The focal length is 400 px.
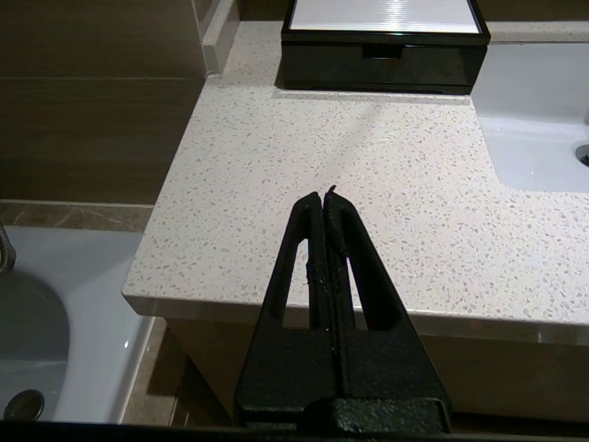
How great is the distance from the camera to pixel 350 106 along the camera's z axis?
452mm

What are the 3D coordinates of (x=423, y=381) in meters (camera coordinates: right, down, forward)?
(0.025, 0.031, 0.076)

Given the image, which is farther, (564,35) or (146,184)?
(146,184)

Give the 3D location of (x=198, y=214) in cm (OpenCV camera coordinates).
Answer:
(-8.6, -0.6, 35.9)

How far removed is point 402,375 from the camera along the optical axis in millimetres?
76

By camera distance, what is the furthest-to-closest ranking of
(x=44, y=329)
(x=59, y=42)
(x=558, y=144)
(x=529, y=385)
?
(x=44, y=329)
(x=558, y=144)
(x=59, y=42)
(x=529, y=385)

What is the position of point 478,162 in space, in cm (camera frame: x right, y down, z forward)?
(17.8, -5.6, 38.6)

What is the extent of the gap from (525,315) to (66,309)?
0.57 meters

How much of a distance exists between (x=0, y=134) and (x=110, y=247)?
24.1cm

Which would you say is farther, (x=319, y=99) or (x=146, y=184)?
(x=146, y=184)

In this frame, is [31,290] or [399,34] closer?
[399,34]

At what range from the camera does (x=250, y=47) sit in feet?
1.79

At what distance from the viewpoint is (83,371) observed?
50.4 cm

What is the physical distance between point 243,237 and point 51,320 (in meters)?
0.56

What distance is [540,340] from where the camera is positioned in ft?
0.97

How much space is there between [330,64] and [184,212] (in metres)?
0.23

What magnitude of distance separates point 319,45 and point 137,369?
460 mm

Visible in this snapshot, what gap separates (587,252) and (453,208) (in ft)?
0.35

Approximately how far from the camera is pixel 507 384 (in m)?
0.40

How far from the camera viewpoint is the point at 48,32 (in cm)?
47.2

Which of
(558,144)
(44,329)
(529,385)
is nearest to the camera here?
(529,385)

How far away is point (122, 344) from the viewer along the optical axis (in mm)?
524

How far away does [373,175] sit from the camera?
38.1 cm
